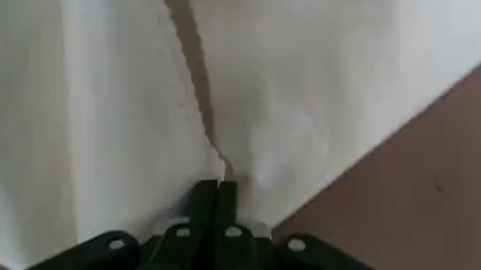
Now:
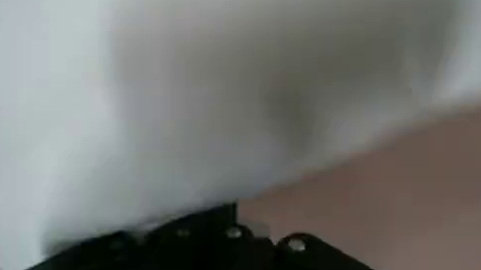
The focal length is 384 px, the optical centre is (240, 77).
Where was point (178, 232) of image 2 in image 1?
on the gripper
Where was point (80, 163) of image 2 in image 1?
out of view
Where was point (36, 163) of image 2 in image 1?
out of view
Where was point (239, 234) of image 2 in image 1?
on the gripper
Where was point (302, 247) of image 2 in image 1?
on the gripper
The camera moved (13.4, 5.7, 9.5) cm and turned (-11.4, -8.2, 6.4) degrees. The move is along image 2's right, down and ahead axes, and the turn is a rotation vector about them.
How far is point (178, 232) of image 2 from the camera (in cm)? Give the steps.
Same point in image 1: it moves with the camera, so can't triangulate
Depth ≈ 10.9 cm
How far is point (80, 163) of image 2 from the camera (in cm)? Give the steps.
Same point in image 1: out of view, so can't triangulate
Depth ≈ 12.9 cm
